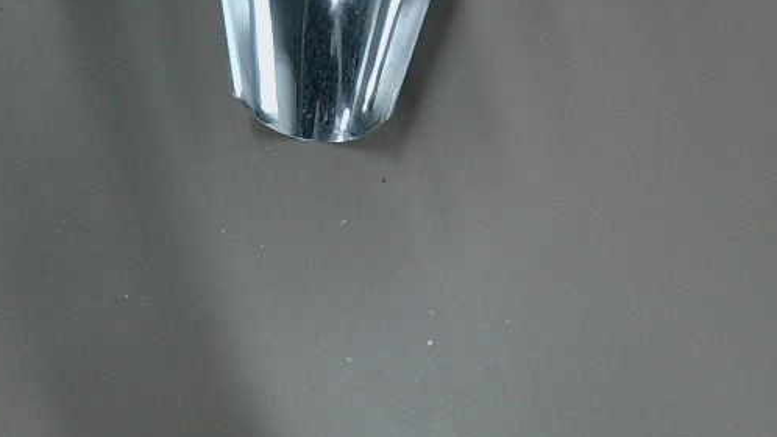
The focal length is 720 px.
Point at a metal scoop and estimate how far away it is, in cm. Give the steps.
Location: (331, 16)
Edges: (223, 25), (423, 25)
Apparent size = 423 - 223 = 200 px
Real size ≈ 8.4 cm
Distance from the camera = focal length × real size / apparent size = 720 × 8.4 / 200 = 30.2 cm
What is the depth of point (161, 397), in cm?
34.3
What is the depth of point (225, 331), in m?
0.341
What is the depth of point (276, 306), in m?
0.341
